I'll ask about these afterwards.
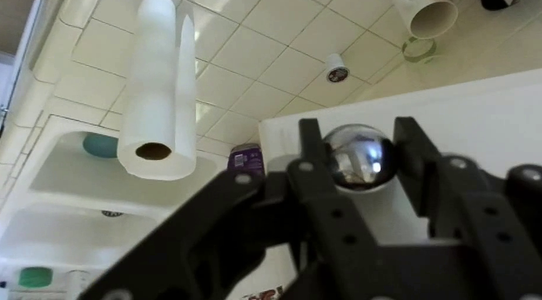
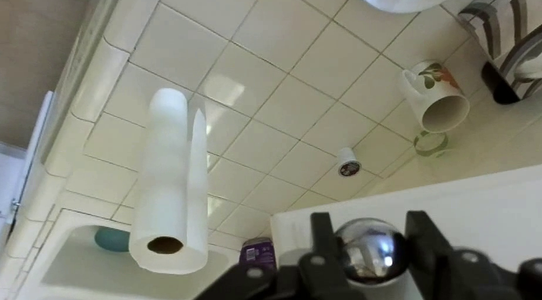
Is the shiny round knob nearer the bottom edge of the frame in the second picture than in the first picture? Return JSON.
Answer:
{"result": "yes"}
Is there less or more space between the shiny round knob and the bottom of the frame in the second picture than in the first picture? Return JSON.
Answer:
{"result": "less"}
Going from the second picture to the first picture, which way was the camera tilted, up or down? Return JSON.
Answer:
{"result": "down"}
